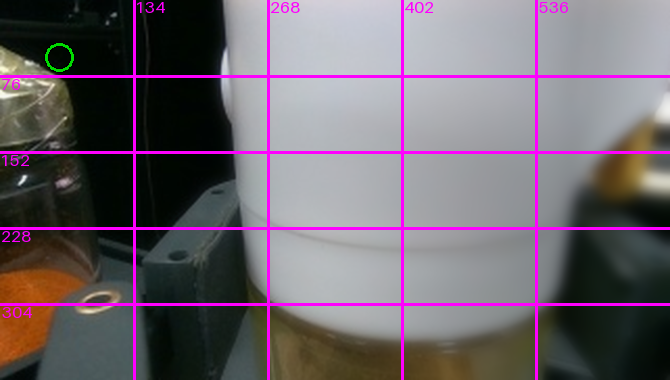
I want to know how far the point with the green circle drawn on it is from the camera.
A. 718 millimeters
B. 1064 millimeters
B
